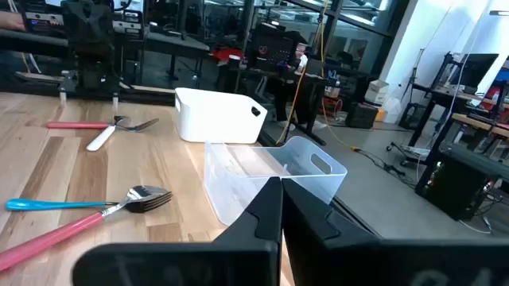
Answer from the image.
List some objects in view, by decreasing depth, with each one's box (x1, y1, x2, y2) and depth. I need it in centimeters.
1. white box: [365, 79, 389, 106]; 505.1 cm
2. black monitor: [450, 54, 499, 87]; 331.0 cm
3. black monitor: [247, 23, 297, 72]; 239.4 cm
4. black computer tower: [416, 145, 499, 220]; 232.1 cm
5. white plastic bin: [175, 87, 267, 144]; 52.5 cm
6. white plastic bin: [204, 137, 347, 226]; 32.8 cm
7. blue handled fork: [6, 199, 117, 211]; 28.4 cm

